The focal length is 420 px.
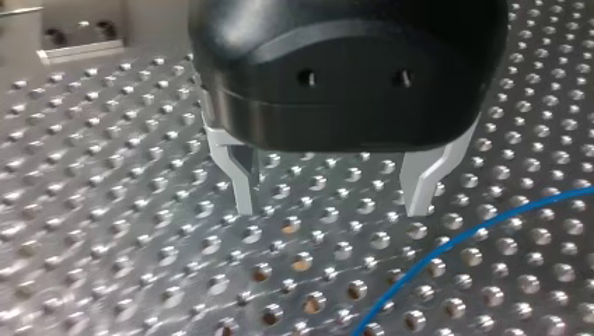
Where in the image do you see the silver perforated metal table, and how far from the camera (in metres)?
[105, 231], 0.205 metres

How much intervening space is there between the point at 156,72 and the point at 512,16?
0.832 ft

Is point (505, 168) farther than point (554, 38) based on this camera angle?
No

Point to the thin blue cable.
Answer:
(468, 234)

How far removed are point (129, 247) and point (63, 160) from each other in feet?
0.215

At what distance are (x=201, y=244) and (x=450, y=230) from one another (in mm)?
124

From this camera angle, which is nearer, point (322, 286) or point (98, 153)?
point (322, 286)

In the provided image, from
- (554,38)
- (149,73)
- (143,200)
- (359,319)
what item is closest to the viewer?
(359,319)

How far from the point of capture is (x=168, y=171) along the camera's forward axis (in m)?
0.225

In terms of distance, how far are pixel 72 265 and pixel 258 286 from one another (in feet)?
0.280

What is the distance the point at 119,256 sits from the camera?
0.198 meters

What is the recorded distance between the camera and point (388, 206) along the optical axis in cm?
22.1

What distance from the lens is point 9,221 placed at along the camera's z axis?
8.05 inches

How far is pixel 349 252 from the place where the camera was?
8.09 inches

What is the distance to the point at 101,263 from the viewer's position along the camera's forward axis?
19.6 cm

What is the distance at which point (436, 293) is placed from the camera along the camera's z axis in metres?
0.198

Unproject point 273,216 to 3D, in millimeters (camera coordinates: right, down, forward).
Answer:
(-14, 18, 214)

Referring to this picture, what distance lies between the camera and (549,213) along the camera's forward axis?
0.223 metres

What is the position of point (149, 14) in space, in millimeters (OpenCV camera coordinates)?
(-104, -114, 292)
